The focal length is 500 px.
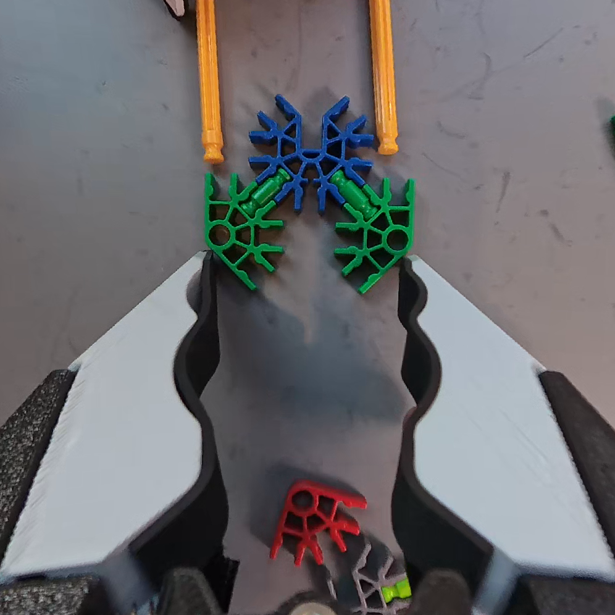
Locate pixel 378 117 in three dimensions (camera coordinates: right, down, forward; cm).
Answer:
(2.2, -5.8, 15.3)

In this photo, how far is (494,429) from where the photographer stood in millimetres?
80

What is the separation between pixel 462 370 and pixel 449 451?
0.81 inches

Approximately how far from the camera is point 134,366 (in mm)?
94

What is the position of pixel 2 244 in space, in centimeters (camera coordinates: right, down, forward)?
(-9.4, -1.9, 15.5)

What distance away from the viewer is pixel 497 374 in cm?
9.2

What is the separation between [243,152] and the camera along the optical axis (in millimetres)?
156

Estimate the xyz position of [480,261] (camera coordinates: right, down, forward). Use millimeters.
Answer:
(55, -14, 156)

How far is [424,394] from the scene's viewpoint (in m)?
0.10

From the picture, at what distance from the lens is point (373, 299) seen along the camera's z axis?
0.15m

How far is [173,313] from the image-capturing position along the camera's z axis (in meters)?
0.11

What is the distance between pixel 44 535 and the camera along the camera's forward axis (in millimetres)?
65

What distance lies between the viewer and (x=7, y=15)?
0.16 m
